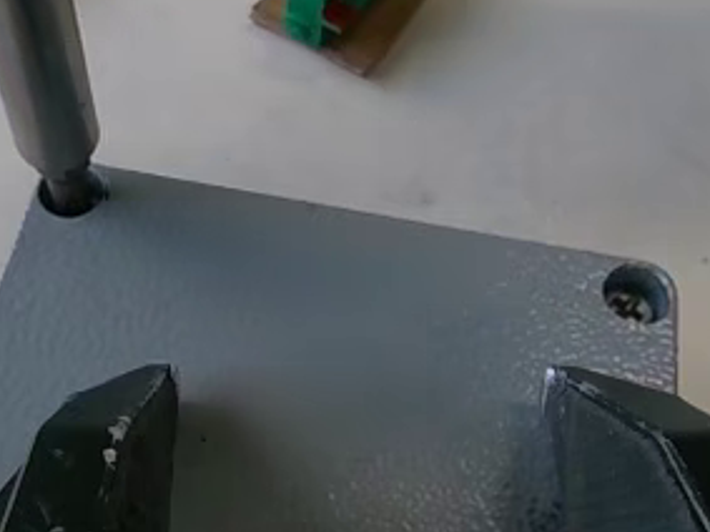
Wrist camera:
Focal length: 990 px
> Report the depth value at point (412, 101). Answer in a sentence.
It's roughly 19.8 cm from the lens.
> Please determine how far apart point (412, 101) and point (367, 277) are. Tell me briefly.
Roughly 9.9 cm in a straight line.
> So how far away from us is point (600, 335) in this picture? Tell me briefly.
About 10.4 cm.
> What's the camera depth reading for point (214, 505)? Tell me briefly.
Looks like 9.1 cm.
